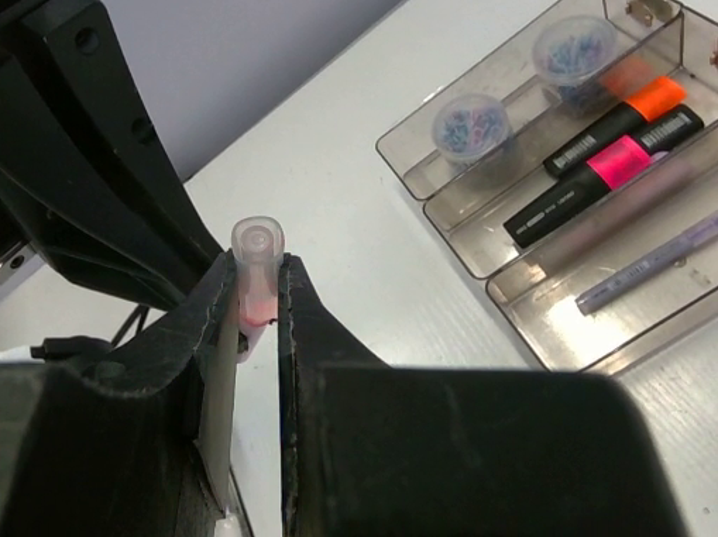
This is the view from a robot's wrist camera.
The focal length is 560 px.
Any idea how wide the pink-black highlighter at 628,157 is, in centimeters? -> 2.7 centimeters
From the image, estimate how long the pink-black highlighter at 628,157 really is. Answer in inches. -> 6.0 inches
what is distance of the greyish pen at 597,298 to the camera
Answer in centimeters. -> 37.7 centimeters
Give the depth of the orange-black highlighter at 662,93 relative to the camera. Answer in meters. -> 0.405 meters
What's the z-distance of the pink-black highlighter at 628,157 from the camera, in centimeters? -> 38.4 centimeters
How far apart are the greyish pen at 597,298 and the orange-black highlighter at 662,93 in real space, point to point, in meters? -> 0.162 meters
